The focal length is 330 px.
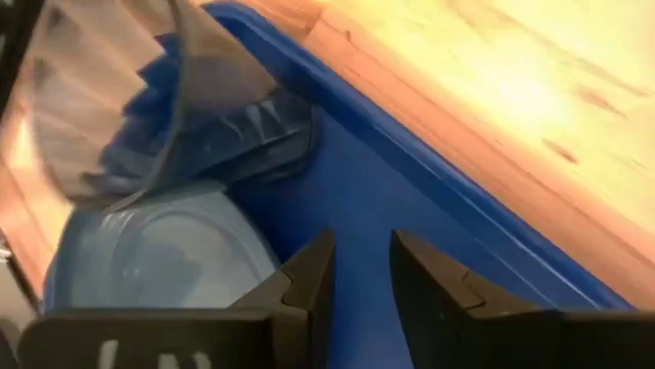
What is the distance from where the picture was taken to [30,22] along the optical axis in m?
0.339

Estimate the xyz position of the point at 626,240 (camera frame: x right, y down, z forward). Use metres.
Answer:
(0.133, 0.024, 0.146)

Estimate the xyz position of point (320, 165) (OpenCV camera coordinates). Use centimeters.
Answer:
(-0.4, -1.3, 21.1)

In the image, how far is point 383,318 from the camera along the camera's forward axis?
193 mm

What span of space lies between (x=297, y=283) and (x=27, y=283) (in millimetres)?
432

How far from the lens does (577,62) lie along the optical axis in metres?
0.153

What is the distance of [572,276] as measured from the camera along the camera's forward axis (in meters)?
0.150

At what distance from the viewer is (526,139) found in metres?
0.162

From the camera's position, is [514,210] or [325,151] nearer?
[514,210]

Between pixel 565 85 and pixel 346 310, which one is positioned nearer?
pixel 565 85

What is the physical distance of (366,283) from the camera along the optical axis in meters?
0.197

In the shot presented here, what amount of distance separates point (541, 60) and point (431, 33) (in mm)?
57

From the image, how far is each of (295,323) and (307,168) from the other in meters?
0.173

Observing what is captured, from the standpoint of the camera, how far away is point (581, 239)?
153mm

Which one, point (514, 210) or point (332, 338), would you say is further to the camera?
point (332, 338)

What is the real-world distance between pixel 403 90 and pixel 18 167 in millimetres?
405

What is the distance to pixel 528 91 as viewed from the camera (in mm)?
161
